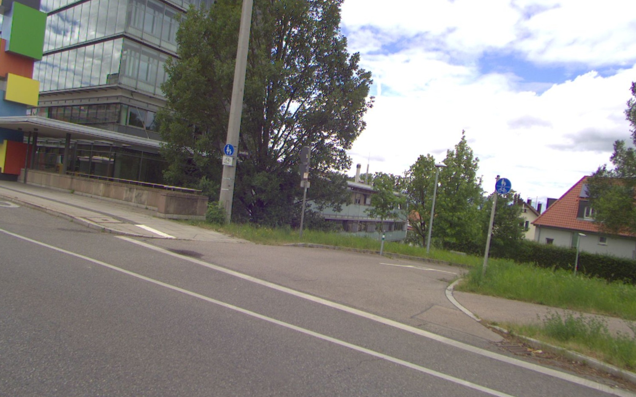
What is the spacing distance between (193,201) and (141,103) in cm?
1655

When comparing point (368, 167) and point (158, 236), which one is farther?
point (368, 167)

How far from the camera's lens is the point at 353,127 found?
20312 millimetres

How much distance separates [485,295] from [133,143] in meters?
21.8

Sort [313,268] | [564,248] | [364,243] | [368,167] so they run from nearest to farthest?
1. [313,268]
2. [364,243]
3. [564,248]
4. [368,167]

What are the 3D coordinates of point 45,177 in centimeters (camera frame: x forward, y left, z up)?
(2446, 1603, 116)

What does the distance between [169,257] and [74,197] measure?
45.8 feet

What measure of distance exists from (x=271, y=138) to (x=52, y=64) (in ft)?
84.8

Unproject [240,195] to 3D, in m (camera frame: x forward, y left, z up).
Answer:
(19.61, 3.63, 0.14)

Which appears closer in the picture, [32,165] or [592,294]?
[592,294]

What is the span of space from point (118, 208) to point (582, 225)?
155 feet

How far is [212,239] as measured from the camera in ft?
40.3

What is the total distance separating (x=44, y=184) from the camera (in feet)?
80.2

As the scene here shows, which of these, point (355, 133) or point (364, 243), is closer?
point (364, 243)

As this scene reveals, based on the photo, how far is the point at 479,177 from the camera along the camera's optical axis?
92.1ft

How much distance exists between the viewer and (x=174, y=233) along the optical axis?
12248 mm

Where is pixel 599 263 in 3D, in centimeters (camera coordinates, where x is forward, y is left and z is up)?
(4242, -2851, -634)

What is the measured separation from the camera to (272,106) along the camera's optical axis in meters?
16.7

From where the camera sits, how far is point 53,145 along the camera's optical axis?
3374 centimetres

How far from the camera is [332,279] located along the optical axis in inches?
349

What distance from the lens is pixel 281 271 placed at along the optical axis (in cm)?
893

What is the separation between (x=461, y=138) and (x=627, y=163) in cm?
1358

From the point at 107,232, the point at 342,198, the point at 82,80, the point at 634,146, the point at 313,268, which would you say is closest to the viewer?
the point at 313,268
